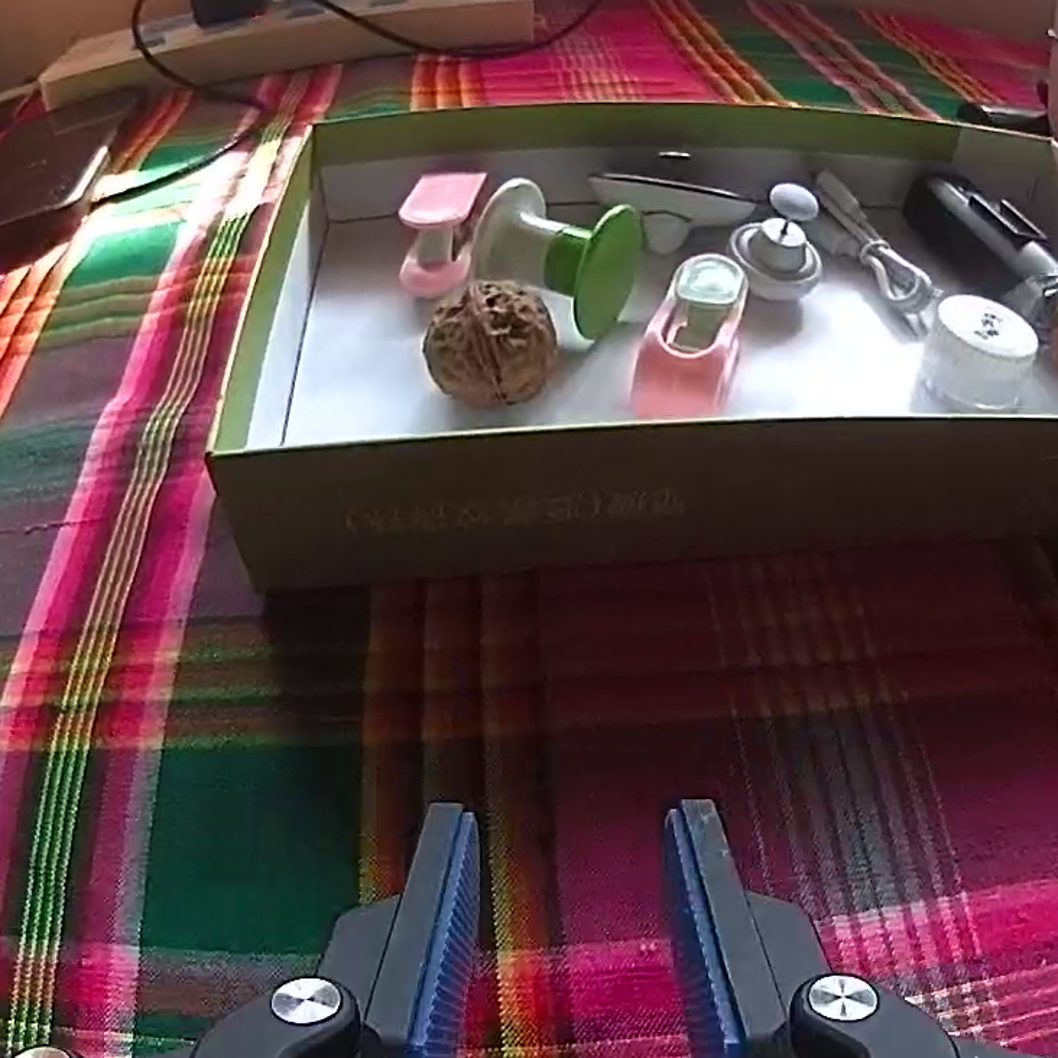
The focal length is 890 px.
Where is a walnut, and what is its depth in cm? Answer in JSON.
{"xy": [490, 347], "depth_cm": 17.7}
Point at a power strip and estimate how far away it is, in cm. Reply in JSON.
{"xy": [474, 7], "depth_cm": 35.7}
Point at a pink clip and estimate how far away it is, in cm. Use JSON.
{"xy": [441, 203], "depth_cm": 20.8}
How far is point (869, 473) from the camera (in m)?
0.152
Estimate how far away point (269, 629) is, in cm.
16.0
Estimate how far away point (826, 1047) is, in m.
0.073
